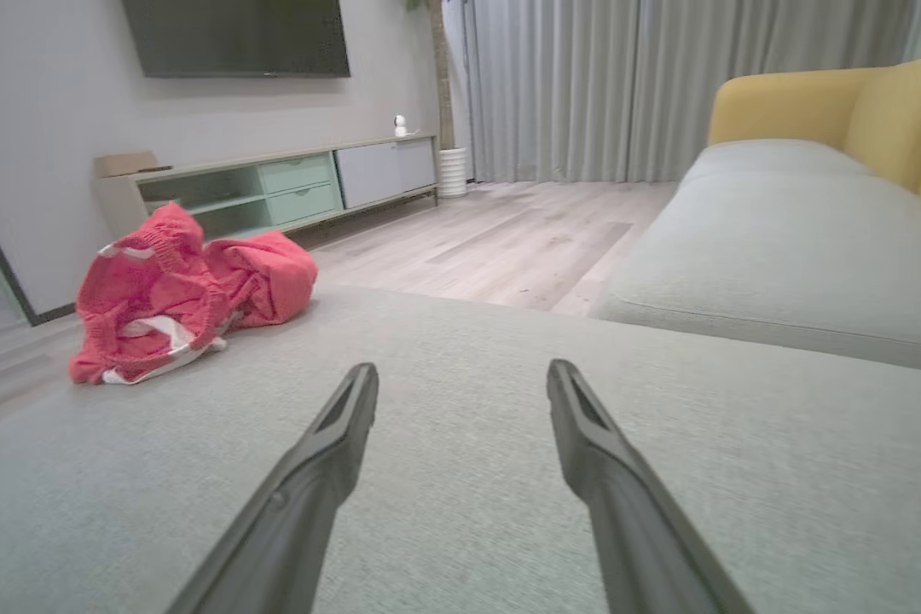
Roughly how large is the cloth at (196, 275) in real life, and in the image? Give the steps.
Physical size ≈ 24.0 cm
Opposite edges: (84, 324), (285, 237)
Apparent size = √((285 - 84)² + (324 - 237)²) = 219 px
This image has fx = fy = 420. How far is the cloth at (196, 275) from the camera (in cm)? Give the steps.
Depth = focal length × physical size / apparent size = 420 × 24.0 / 219 = 46.0 cm
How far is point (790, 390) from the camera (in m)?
0.287
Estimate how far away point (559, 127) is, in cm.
353.4
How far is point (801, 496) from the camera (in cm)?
20.6
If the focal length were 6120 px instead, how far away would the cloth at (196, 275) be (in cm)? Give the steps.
Depth = focal length × physical size / apparent size = 6120 × 24.0 / 219 = 670.7 cm
